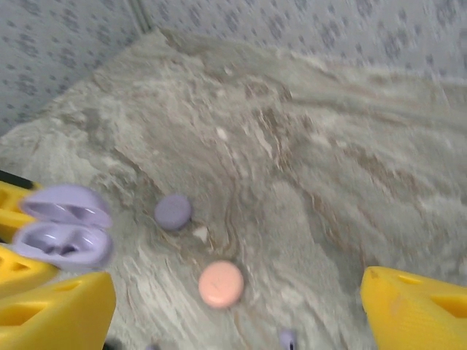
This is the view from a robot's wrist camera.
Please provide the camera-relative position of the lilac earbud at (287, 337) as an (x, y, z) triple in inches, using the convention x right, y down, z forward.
(2.0, 6.3, 10.9)
